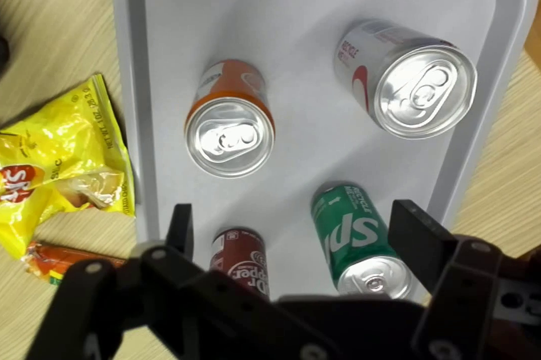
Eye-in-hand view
The physical width of the silver can at (365,64) comes out to 58 mm.
The camera is separated from the dark red Dr Pepper can at (242,254) by 340 mm.
